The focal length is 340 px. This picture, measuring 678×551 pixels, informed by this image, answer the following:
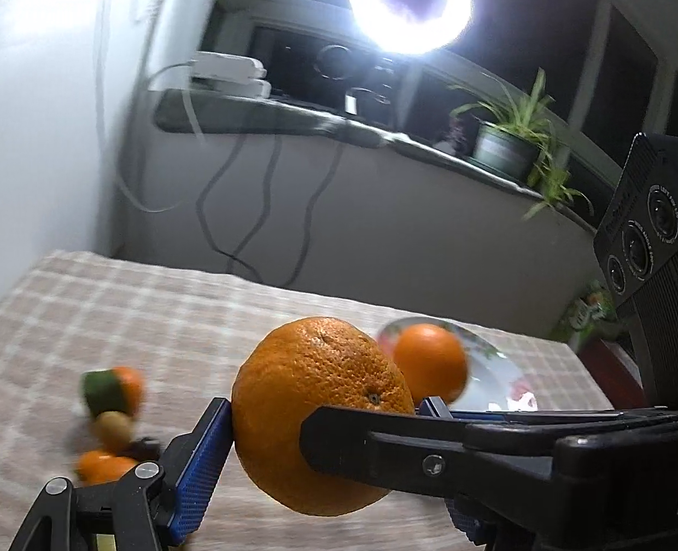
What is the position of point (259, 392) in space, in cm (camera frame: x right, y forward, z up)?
(-2.4, 9.5, -3.5)

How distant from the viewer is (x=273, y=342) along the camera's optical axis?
4.23 inches

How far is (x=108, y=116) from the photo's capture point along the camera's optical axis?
40.6 cm

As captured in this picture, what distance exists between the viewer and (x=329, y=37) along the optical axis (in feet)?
3.574

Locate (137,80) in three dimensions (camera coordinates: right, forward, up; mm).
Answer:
(-356, 455, 368)

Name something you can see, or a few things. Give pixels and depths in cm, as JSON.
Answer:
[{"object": "checked tablecloth", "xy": [116, 334], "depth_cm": 24.5}]

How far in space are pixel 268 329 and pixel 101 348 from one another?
159 millimetres

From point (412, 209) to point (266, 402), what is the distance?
2.013 ft

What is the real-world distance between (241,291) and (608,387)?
3.206 ft

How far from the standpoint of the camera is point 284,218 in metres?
0.621

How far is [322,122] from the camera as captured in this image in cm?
55.2

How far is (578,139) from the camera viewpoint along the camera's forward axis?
1.330 m

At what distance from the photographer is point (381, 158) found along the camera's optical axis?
599 mm

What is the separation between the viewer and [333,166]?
0.589 meters

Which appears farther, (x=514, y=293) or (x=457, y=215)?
(x=514, y=293)

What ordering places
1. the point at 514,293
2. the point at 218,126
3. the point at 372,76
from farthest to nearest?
the point at 514,293
the point at 372,76
the point at 218,126

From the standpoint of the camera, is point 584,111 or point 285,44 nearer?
point 285,44

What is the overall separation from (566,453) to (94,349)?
30.4cm
